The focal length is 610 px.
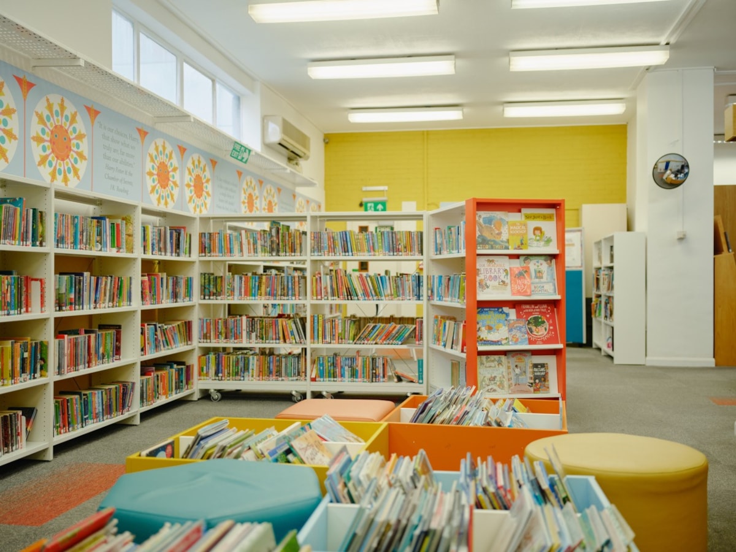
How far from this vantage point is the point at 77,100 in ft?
15.6

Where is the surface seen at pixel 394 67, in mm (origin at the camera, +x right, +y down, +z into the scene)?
(326, -2614, 7574)

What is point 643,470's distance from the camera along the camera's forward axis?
1945 mm

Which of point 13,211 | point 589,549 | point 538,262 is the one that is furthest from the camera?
point 538,262

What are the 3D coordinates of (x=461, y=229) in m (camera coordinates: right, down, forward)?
(0.74, -0.37, 4.79)

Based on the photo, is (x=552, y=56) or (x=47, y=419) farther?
(x=552, y=56)

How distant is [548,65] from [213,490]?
7040 millimetres

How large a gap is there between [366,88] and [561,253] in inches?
204

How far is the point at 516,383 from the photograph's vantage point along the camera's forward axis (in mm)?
4629

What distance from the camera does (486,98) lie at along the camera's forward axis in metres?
9.43

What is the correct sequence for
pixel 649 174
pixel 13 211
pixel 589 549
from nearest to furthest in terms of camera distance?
pixel 589 549, pixel 13 211, pixel 649 174

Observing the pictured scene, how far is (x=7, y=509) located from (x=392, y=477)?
7.89ft

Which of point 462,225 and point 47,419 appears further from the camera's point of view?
point 462,225

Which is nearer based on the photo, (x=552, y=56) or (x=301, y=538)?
(x=301, y=538)

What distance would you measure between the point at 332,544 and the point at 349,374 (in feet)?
13.5

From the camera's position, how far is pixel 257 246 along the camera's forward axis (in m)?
5.98

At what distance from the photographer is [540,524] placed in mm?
1354

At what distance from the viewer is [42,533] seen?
2.75m

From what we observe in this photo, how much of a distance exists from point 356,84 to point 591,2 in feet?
12.1

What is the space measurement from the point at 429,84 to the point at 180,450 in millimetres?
7179

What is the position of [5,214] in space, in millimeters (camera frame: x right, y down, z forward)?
(-2146, -365, 3586)

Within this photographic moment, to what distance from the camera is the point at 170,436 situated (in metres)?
4.42

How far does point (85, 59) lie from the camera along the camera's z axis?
13.3 feet
